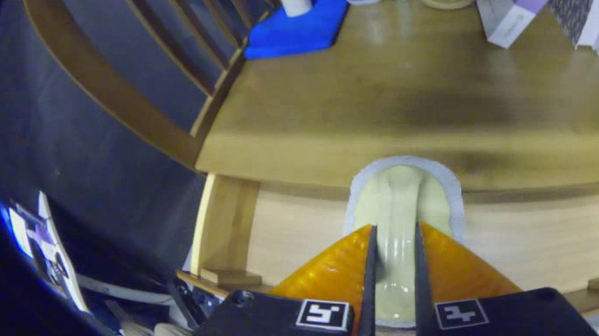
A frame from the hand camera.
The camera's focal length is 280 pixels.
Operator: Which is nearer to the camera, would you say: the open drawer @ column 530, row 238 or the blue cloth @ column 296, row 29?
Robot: open drawer
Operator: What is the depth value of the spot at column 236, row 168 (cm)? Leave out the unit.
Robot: 31.3
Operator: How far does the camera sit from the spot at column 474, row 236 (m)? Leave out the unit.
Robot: 0.282
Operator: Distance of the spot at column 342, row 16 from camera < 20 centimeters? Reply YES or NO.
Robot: NO
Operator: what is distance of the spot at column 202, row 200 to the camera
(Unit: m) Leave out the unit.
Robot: 0.332
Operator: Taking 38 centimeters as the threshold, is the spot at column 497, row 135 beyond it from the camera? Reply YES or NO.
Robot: NO
